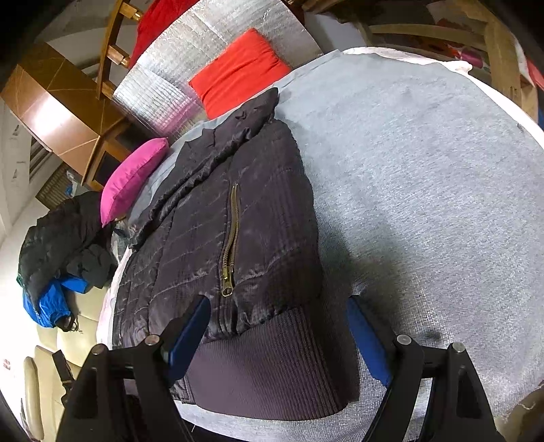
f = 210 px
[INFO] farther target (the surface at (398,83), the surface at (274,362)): The surface at (398,83)
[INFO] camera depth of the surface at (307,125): 25.5 centimeters
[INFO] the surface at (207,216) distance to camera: 25.3 centimeters
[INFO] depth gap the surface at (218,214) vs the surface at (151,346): 17.0 centimeters
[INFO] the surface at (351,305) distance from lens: 9.9 centimeters
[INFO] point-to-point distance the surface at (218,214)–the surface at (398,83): 30.0 centimeters
